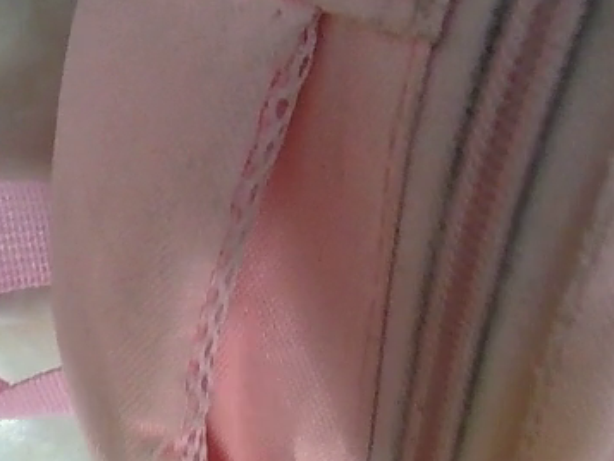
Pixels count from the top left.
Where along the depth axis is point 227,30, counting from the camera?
Its depth is about 90 millimeters.
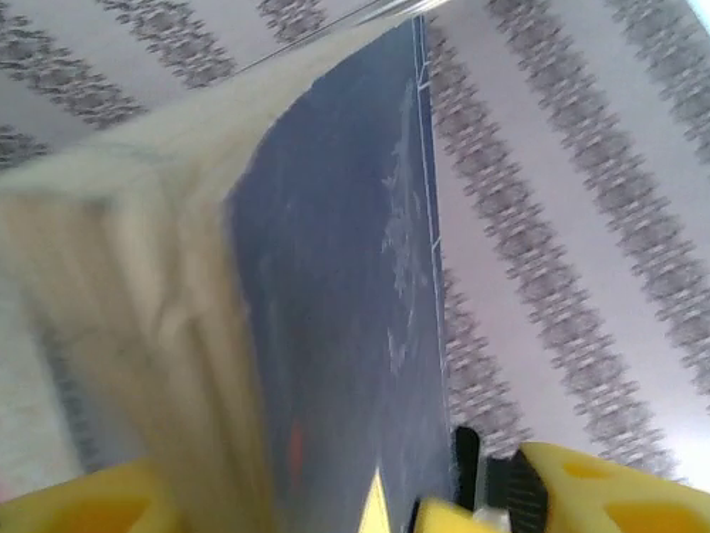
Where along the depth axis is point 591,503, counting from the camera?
Its depth is about 68 millimeters.
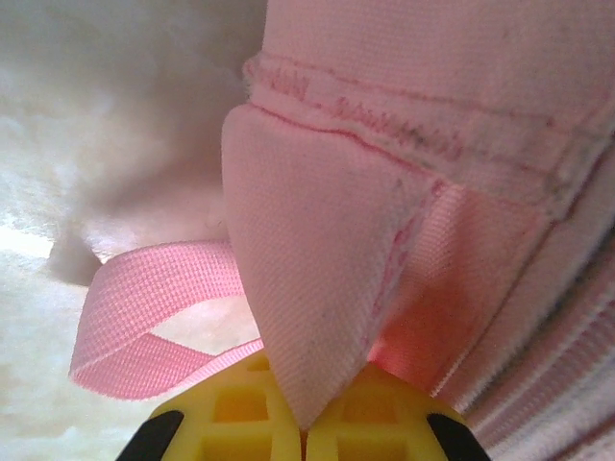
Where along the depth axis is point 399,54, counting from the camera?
Its depth is about 65 millimeters.
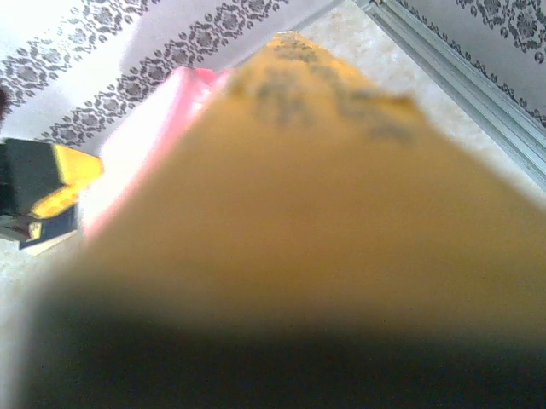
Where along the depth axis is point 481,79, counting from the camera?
Its depth is about 480 millimeters.
